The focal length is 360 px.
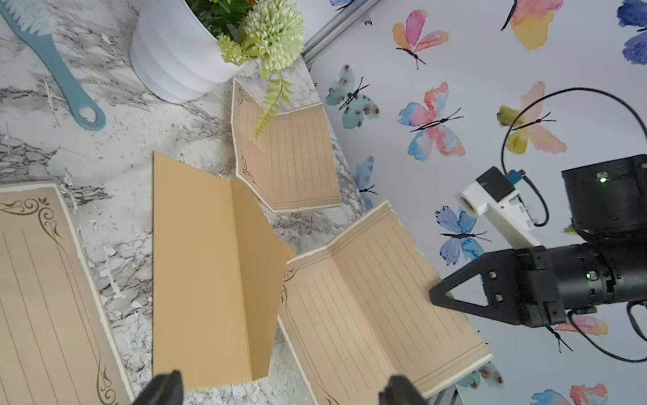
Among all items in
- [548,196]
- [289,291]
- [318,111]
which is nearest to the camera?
[289,291]

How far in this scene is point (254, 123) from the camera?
55.5cm

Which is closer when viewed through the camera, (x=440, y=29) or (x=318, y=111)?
(x=318, y=111)

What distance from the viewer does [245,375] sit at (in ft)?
1.199

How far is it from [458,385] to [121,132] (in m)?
0.783

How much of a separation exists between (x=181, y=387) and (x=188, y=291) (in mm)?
273

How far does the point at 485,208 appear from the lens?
38.8cm

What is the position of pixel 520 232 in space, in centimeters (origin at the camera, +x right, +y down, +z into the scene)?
(18.5, 2.6, 37.5)

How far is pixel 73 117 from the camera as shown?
0.309m

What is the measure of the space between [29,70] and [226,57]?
18.2 cm

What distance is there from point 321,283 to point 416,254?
0.107 metres

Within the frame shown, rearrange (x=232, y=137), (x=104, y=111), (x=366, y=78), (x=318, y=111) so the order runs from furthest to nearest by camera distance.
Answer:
(x=366, y=78), (x=318, y=111), (x=232, y=137), (x=104, y=111)

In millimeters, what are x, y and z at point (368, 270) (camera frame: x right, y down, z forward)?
(47, 70, 415)

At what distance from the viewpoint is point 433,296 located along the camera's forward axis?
0.384m

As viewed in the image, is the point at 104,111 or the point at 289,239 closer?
the point at 104,111

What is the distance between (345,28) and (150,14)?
589 mm

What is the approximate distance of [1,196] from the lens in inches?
9.23

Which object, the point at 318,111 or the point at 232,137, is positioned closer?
the point at 232,137

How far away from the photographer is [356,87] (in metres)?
0.871

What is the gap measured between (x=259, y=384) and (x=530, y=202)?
1.924ft

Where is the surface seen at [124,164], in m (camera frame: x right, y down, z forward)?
(-0.199, -0.036, 0.336)

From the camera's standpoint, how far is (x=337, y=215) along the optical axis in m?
0.675

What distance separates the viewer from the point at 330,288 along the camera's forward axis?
0.419 meters
